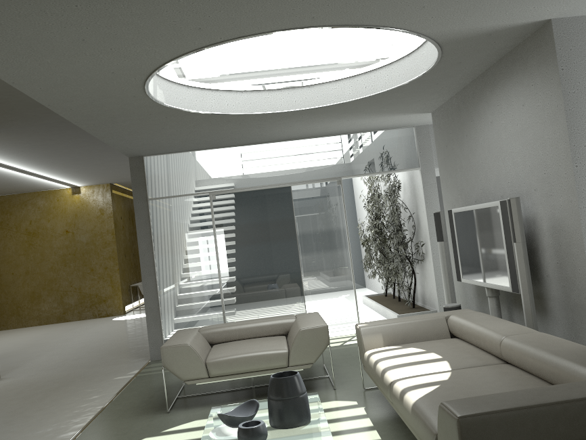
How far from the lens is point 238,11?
11.3 ft

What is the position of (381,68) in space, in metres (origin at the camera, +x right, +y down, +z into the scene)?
(0.87, -1.50, 5.87)

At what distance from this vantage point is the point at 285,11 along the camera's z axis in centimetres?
354

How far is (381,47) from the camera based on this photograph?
5348 mm

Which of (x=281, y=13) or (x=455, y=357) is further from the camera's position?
(x=455, y=357)

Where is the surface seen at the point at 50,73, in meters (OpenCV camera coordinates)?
(-1.68, -1.02, 4.17)

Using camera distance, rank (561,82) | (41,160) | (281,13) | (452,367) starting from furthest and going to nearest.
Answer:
(41,160) > (561,82) > (452,367) > (281,13)

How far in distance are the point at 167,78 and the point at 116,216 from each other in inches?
417

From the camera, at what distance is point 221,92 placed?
604 centimetres

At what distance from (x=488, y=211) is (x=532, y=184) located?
53cm

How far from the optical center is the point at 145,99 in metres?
5.15

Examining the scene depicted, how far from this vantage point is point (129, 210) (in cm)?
1696

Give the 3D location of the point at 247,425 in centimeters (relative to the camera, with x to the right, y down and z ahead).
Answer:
(-27, 122, 361)

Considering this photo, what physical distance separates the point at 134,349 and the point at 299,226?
3.26m

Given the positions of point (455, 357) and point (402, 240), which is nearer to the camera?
point (455, 357)

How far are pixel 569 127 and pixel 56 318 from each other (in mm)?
13563

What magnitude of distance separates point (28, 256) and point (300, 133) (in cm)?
1000

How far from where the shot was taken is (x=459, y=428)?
2.41m

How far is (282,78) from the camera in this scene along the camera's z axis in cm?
600

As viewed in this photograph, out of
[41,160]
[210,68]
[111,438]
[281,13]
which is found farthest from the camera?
[41,160]

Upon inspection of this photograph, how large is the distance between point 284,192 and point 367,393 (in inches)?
142

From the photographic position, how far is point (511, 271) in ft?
16.2

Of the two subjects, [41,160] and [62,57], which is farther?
[41,160]
